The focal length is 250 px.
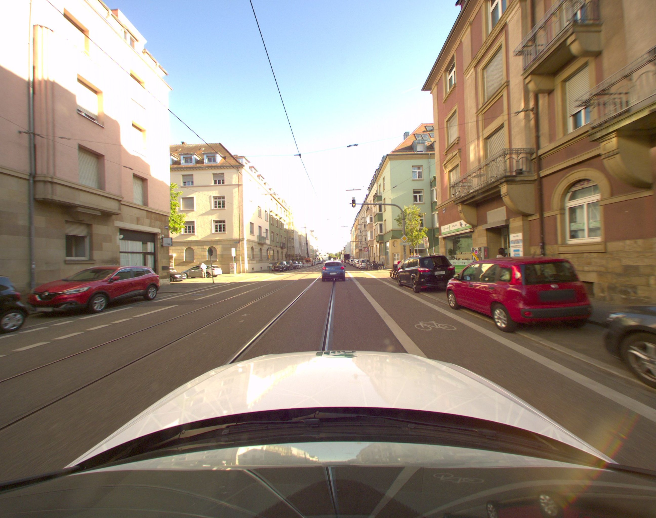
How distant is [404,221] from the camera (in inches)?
1156

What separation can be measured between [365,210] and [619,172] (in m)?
57.2

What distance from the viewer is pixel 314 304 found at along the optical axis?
27.7ft

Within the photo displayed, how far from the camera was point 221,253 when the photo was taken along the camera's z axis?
109 ft

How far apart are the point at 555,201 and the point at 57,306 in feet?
55.3

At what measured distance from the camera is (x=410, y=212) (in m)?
32.8

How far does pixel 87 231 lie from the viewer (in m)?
12.5

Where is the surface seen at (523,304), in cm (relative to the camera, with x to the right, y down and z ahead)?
(376, 91, 484)

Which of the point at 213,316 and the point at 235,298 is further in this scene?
the point at 235,298

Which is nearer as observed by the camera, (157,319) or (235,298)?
(157,319)

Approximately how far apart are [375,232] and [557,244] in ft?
134

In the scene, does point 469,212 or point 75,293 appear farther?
point 469,212

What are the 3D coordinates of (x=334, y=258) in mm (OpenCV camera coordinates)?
(148, 81, 17014)

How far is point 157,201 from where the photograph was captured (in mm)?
17132

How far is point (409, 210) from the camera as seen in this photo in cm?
2881

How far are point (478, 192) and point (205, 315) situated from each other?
11730 mm

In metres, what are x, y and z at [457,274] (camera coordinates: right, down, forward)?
(3.57, 0.48, 7.02)

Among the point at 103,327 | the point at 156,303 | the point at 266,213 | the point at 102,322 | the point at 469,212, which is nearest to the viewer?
the point at 103,327

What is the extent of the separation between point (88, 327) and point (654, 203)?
1405 centimetres

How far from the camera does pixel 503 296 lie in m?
5.16

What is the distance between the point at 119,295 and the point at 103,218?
21.1 ft

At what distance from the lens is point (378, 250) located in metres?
44.8

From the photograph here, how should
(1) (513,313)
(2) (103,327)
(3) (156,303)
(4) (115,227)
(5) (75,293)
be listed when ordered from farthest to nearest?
(4) (115,227), (3) (156,303), (5) (75,293), (2) (103,327), (1) (513,313)
